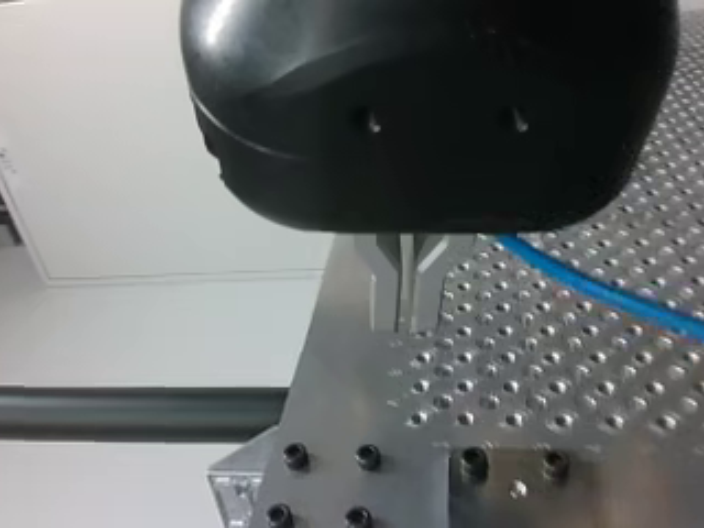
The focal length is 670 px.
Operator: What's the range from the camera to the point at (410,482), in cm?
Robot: 25.9
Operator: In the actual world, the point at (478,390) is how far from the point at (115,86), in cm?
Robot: 130.7
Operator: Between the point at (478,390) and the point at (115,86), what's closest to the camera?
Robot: point at (478,390)
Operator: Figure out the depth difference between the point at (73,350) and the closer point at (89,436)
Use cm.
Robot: 113.2
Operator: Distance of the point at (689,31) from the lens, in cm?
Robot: 71.2
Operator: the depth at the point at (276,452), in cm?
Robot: 28.0
